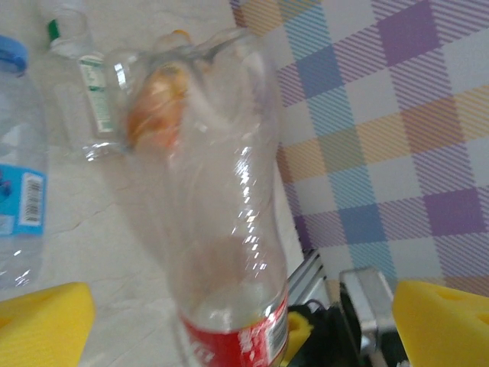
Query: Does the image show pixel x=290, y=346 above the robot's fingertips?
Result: No.
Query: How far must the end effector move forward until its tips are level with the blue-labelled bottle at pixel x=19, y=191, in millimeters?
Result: 117 mm along the approach axis.
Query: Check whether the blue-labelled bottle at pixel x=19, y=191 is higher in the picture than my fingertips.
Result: Yes.
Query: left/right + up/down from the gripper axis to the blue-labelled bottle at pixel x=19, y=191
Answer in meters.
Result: You'd move 0.155 m to the left and 0.023 m down.
